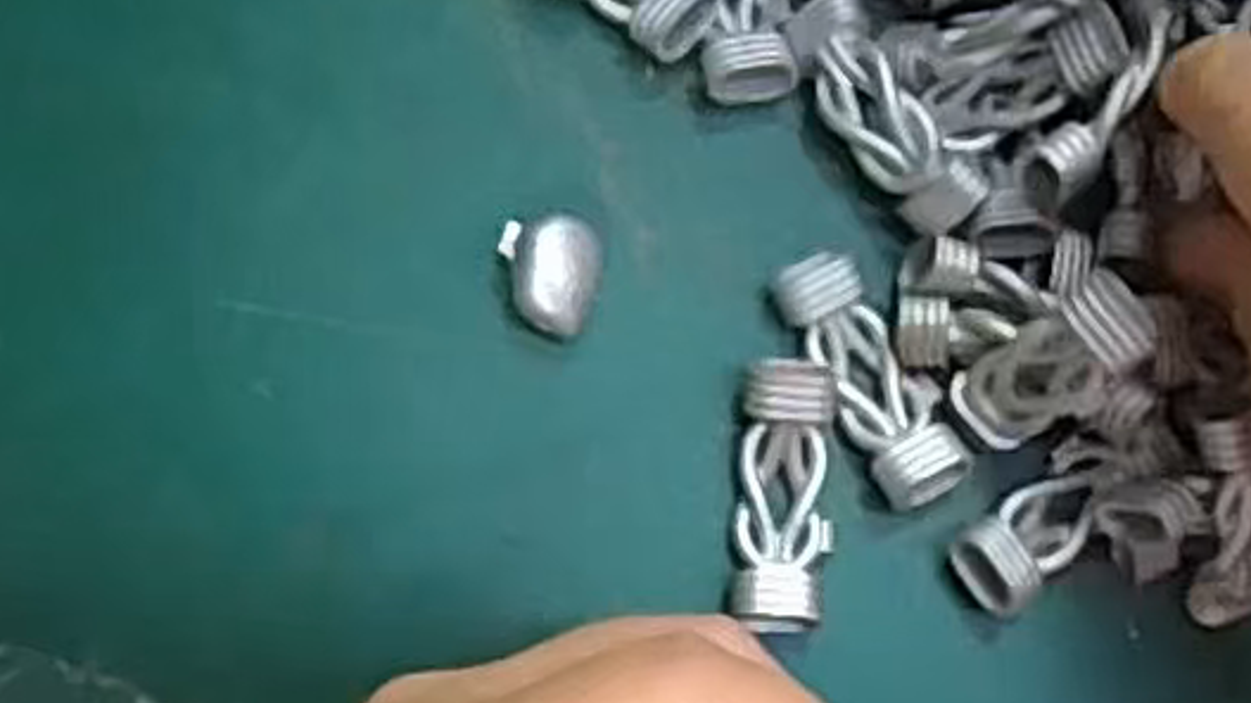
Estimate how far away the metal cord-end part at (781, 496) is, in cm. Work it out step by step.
Edges: (783, 356), (780, 635)
Physical size ≈ 4.7 cm
Size in pixels = √((783 - 780)² + (635 - 356)²) = 279 px
Focal length ≈ 1640 px
Depth = focal length · physical size / size in pixels = 1640 · 4.7 / 279 = 27.6 cm
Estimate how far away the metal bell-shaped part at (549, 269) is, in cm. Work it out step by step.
Edges: (554, 212), (554, 341)
Physical size ≈ 2.2 cm
Size in pixels = 341 - 212 = 129 px
Depth = focal length · physical size / size in pixels = 1640 · 2.2 / 129 = 28.0 cm
